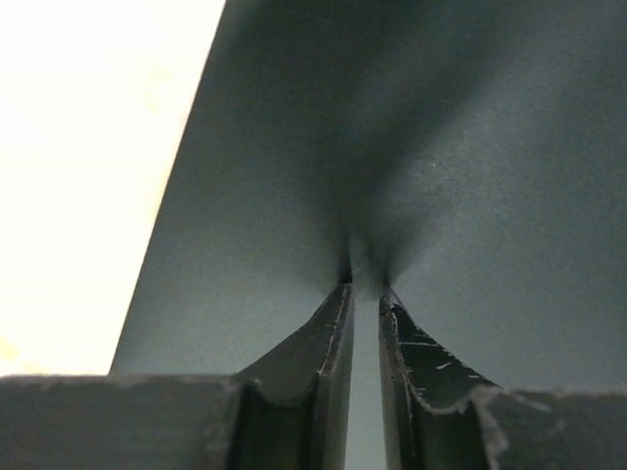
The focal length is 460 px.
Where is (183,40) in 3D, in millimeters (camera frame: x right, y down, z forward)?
(-31, -47, 115)

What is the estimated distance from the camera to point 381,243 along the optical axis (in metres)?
0.144

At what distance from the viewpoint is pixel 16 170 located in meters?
0.134

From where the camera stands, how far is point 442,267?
0.148 metres

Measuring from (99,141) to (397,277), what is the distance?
9.7cm

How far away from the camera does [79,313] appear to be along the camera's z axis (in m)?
0.160

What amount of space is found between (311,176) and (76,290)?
87 mm

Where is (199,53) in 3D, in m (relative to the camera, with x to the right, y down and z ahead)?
(-0.028, -0.045, 0.116)

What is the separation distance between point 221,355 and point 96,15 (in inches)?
4.45

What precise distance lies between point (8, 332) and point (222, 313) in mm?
73

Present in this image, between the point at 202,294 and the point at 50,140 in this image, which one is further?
the point at 202,294

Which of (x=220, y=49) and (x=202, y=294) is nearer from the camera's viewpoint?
(x=220, y=49)

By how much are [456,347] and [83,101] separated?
14.3 cm

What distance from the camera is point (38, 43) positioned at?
0.381ft

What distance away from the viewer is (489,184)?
13.2cm

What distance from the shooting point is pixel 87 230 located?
14.3cm

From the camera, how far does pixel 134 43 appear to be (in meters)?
0.115

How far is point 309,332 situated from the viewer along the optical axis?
0.103 meters

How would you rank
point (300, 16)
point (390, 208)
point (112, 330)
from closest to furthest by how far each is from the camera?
point (300, 16) < point (390, 208) < point (112, 330)

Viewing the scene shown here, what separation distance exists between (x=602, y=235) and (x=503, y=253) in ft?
0.109

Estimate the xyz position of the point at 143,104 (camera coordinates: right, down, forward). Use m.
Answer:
(-0.043, -0.034, 0.123)

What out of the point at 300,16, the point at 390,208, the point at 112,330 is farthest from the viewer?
the point at 112,330

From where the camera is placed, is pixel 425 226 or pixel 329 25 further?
pixel 425 226
